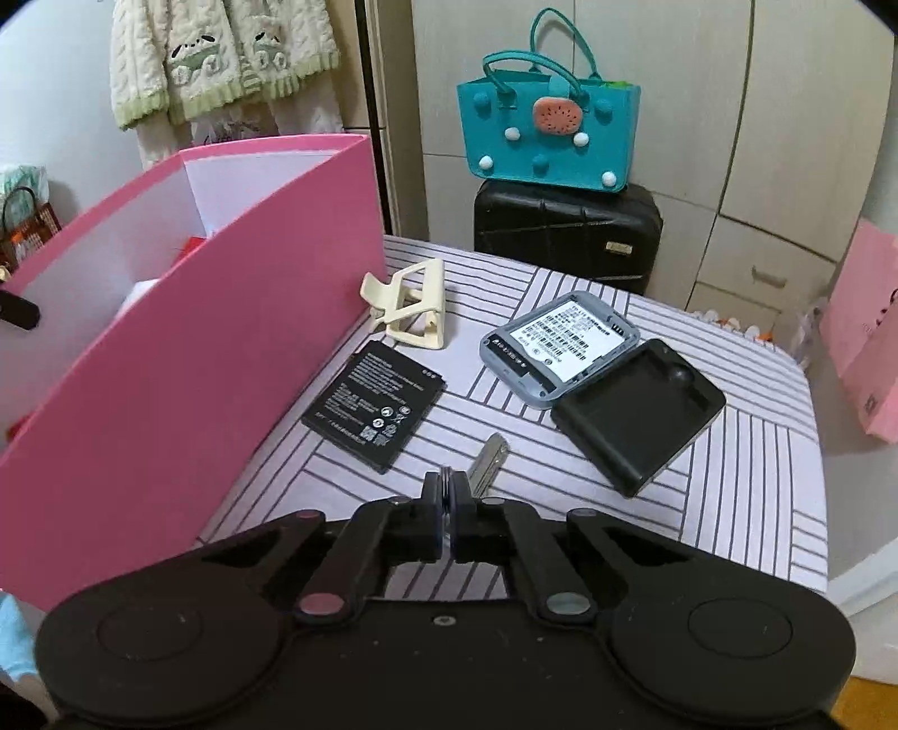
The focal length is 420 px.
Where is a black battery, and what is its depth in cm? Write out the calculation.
Location: (372, 406)
Endpoints: (336, 375), (416, 431)
Apparent span = sqrt((416 - 336)^2 + (431 - 375)^2) = 98 px
Physical span: about 5.2 cm
Depth = focal length * physical span / apparent span = 420 * 5.2 / 98 = 22.3 cm
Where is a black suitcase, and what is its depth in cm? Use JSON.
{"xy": [567, 236], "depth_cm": 70.4}
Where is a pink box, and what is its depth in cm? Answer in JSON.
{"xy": [186, 365], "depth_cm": 14.7}
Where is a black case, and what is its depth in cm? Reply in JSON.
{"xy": [637, 413], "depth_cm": 20.2}
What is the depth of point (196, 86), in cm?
61.6
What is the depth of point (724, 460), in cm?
19.3
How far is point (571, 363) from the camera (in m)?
0.23
